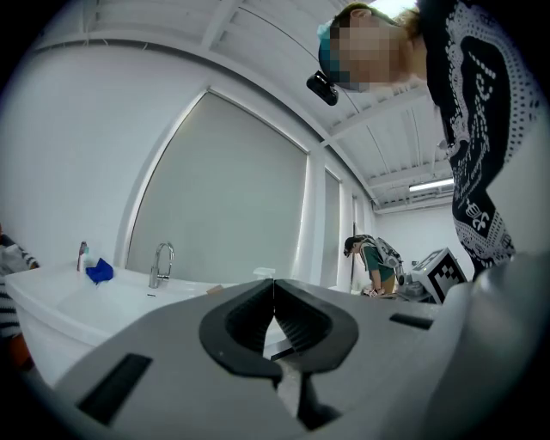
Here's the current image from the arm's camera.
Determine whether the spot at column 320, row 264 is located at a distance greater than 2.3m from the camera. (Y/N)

N

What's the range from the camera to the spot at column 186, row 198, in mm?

Roughly 848mm.

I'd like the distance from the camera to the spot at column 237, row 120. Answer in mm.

It's roughly 1187mm from the lens.

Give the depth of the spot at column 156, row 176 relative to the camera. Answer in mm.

It's about 717mm away.

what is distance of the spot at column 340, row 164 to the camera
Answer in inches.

I'd say 88.5in.

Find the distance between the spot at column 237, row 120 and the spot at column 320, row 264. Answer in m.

Best guess: 1.904m.

